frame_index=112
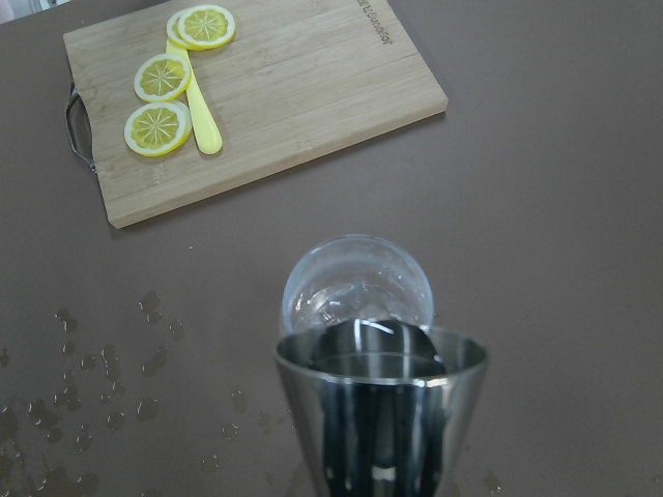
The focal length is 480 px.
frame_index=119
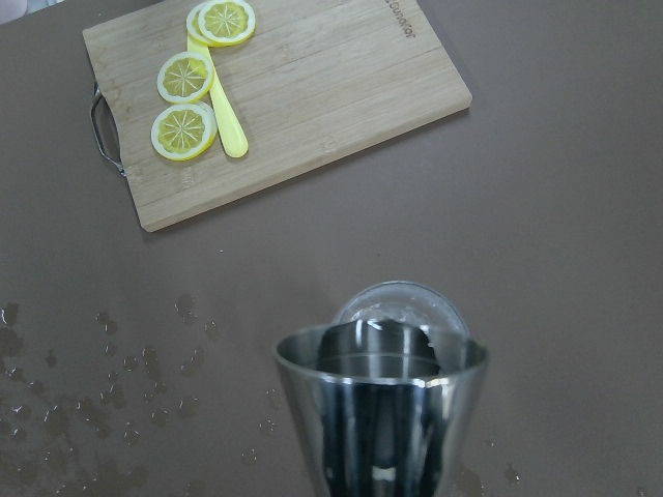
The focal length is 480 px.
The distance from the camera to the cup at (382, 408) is twenty-three centimetres.
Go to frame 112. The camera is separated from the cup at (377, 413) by twenty-one centimetres.
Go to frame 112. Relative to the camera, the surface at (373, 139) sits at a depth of forty-six centimetres.
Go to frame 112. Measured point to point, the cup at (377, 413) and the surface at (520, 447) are twenty centimetres apart.
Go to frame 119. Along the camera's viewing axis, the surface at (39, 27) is fifty-two centimetres out.
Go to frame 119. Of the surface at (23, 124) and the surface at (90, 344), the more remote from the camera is the surface at (23, 124).
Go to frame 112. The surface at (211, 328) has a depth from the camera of forty centimetres.
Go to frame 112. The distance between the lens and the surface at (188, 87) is forty-six centimetres.
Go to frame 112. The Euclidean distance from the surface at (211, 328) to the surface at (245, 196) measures twelve centimetres.
